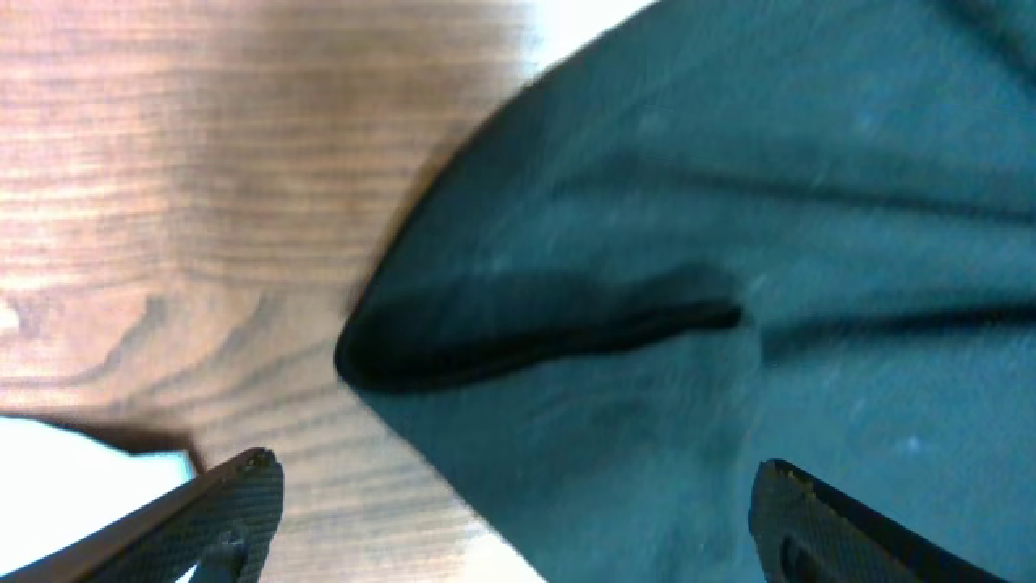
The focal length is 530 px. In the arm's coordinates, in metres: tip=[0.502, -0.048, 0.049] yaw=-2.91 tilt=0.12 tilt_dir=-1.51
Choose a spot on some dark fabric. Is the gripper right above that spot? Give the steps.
Dark fabric: pixel (703, 285)
Going straight down, the gripper lands at: (513, 352)
Offset right in the image: about 0.050 m
Offset up in the image: about 0.019 m
Image right, in the arm's axes = (cos(yaw), sin(yaw)) = (cos(-2.91), sin(-2.91)) = (-0.973, -0.230)
Image up, in the arm's axes = (-sin(yaw), cos(yaw)) = (0.230, -0.973)
Move = offset right * image right + offset up * image up = 0.050 * (-0.973, -0.230) + 0.019 * (0.230, -0.973) = (-0.044, -0.030) m
New position = tip + move = (0.502, -0.048) + (-0.044, -0.030) = (0.458, -0.078) m
Distance to move = sqrt((-0.044)^2 + (-0.030)^2) = 0.053 m
Lined up (within 0.02 m)? 0.053 >= 0.02, so no
